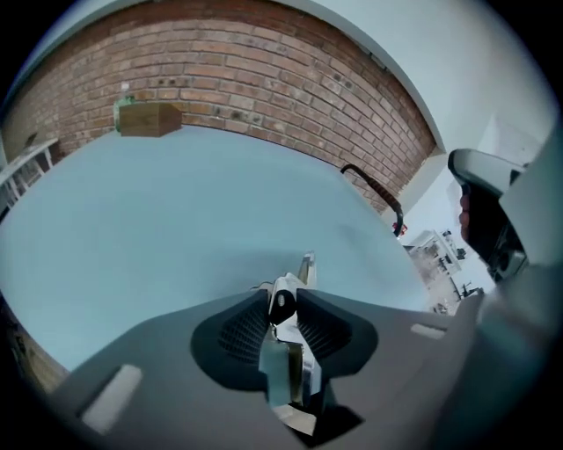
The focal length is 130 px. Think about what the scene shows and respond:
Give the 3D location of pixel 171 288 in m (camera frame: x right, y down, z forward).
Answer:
(-0.111, 0.065, 0.103)

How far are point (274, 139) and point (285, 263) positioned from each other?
658mm

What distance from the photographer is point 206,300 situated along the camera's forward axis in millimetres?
111

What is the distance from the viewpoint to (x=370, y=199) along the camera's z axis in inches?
42.12

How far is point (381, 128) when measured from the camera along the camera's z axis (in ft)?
1.972

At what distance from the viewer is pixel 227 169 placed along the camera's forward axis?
0.285 metres

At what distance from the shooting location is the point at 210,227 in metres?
0.169

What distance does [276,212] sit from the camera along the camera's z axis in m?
0.240

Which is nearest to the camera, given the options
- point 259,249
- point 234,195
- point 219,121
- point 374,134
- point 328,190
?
point 259,249

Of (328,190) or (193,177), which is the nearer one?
(193,177)

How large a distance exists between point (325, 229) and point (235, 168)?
0.830ft

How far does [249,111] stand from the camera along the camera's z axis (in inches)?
19.24

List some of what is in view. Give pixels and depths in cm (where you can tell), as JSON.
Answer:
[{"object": "brick wall", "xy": [265, 80]}, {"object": "small cardboard box", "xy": [150, 119]}, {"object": "light blue table", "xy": [177, 229], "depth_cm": 14.7}]

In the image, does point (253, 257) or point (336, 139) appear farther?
point (336, 139)

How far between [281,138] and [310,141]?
165 mm

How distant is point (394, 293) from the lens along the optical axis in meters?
0.203

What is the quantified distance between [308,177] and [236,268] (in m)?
0.365

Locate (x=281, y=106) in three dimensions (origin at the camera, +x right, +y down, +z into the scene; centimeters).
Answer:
(0.0, -54.9, 49.7)
